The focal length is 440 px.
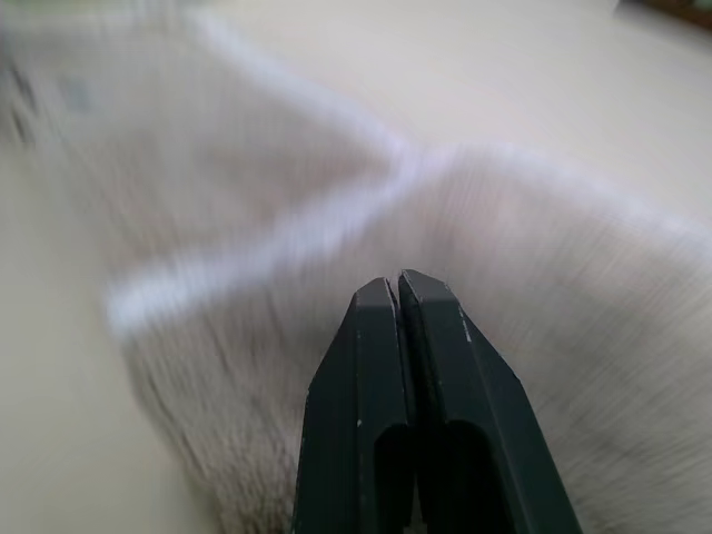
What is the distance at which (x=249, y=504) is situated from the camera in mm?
70

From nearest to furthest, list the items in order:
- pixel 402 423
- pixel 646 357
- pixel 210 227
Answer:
pixel 402 423 → pixel 646 357 → pixel 210 227

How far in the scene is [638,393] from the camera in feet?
0.281

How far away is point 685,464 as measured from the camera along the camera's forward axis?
0.251ft

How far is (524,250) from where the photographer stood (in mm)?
107

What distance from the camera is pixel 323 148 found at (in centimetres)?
15.8

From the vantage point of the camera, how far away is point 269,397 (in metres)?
0.083

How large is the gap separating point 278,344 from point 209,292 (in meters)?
0.023

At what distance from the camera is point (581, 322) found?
9.6 centimetres

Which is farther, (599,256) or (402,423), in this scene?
(599,256)

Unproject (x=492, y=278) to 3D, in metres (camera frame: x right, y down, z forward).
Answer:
(0.035, 0.003, 0.107)

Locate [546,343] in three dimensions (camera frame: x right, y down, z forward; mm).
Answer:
(43, 17, 96)

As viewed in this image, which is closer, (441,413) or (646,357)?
(441,413)

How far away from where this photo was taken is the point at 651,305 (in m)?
0.096

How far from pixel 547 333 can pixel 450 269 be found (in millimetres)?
27

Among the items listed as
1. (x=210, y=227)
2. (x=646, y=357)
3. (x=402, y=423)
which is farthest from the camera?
(x=210, y=227)

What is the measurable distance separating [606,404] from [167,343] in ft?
0.294

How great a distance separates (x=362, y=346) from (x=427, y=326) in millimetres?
11

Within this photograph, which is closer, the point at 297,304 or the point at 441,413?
the point at 441,413

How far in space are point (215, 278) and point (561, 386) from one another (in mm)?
80

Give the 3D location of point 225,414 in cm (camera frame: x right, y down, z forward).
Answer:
(-2.3, 2.7, 8.1)

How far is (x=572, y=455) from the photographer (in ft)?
0.255

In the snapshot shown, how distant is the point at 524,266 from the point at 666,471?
48mm
